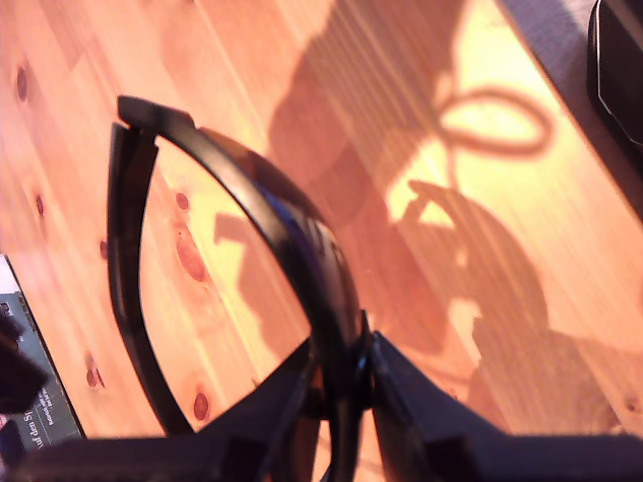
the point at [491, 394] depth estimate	211 millimetres.
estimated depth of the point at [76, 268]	412 millimetres.
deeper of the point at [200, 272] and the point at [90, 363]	The point at [90, 363].
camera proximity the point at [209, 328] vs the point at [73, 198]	The point at [209, 328].
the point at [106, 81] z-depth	347 millimetres.
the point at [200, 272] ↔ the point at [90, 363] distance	188 millimetres.
